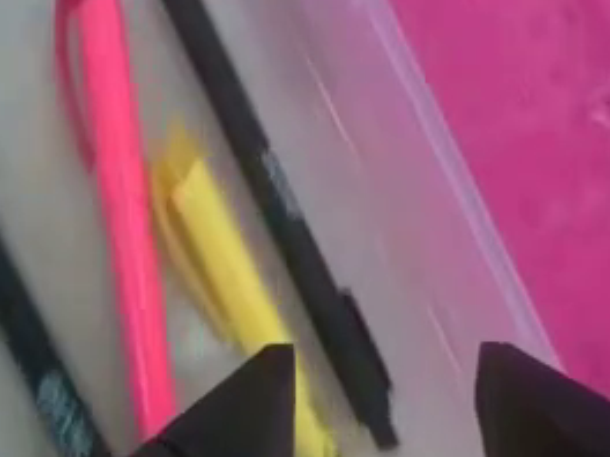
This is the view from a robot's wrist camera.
**distance from camera to the yellow pen located at <246, 321>? (in cm)**
About 18.0 centimeters.

**Order the spot at <225, 220> and the spot at <541, 153> by distance to the camera: which is closest?**
The spot at <225, 220>.

**In terms of distance to the camera, which is greater: the spot at <375, 42> or the spot at <551, 386>?**
The spot at <375, 42>.

**Looking at this photo, what's the depth of the pink pen located at <114, 169>? (in cm)**
About 17.6 centimeters.

